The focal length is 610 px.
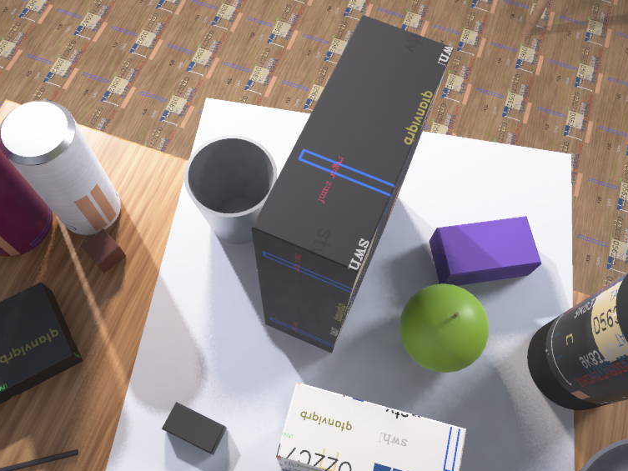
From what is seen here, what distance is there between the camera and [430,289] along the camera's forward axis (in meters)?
0.474

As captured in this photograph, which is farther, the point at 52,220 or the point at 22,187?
the point at 52,220

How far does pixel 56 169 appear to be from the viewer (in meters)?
0.429

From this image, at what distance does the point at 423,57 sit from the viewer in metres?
0.368

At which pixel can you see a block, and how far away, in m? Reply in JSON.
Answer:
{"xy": [103, 250], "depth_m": 0.507}

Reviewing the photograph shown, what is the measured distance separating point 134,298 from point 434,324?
0.824 feet

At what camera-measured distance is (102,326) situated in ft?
1.661

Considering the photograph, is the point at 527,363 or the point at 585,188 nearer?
the point at 527,363

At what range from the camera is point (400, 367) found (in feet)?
1.648

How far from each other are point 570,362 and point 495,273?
0.102 meters

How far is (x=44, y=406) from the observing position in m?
0.480

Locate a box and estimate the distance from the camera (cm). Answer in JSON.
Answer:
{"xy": [367, 443], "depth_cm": 30.3}

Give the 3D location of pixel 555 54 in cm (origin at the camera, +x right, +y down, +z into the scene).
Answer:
(68.1, -51.1, 171.1)

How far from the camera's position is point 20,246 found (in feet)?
1.671

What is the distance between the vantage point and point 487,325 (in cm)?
46.8

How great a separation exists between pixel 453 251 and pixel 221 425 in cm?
23.4

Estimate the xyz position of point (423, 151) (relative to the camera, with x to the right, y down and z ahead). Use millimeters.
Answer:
(105, -81, 583)

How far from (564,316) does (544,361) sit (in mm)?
42

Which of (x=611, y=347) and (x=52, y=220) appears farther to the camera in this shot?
(x=52, y=220)
